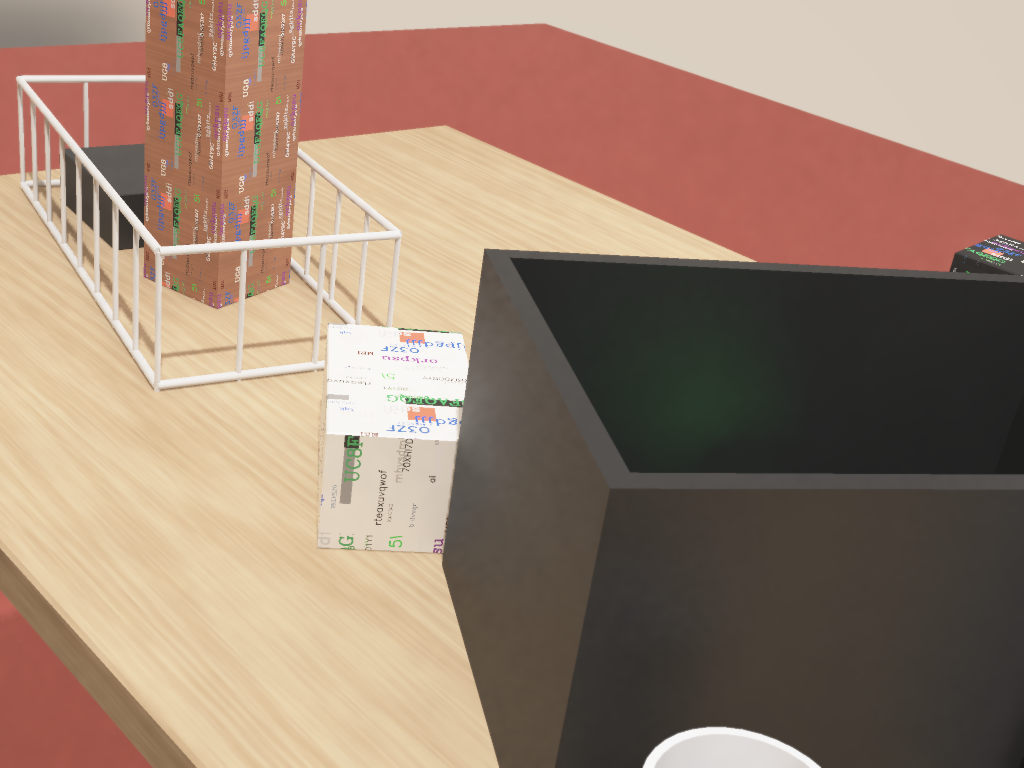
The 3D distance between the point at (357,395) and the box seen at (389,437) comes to 1.7 in.
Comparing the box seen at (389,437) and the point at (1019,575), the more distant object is the box seen at (389,437).
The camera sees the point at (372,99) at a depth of 192.8 in.
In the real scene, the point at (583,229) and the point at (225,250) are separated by 17.8 in, point to point.
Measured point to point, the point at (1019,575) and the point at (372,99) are 183.1 in apart.
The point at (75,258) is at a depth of 35.6 in.
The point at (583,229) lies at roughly 44.4 in from the camera.
